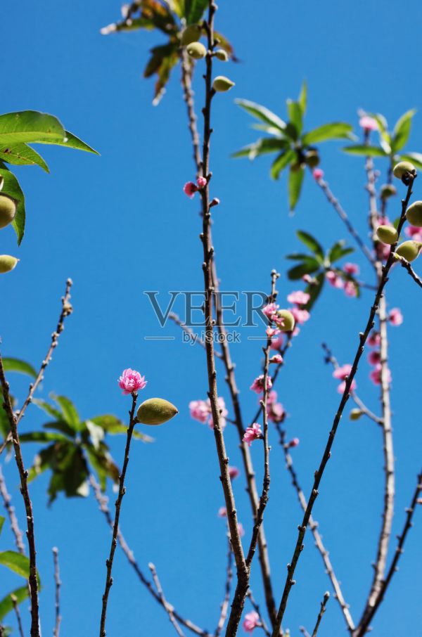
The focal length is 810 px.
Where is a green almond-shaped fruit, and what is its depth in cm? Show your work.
Pixel: (155, 411)
Edges: (136, 414), (176, 408)
Apparent size = √((176 − 136)² + (414 − 408)²) = 40 px
Physical size ≈ 3.9 cm
Distance from the camera = focal length × physical size / apparent size = 810 × 3.9 / 40 = 79.0 cm
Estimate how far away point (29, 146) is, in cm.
81.5
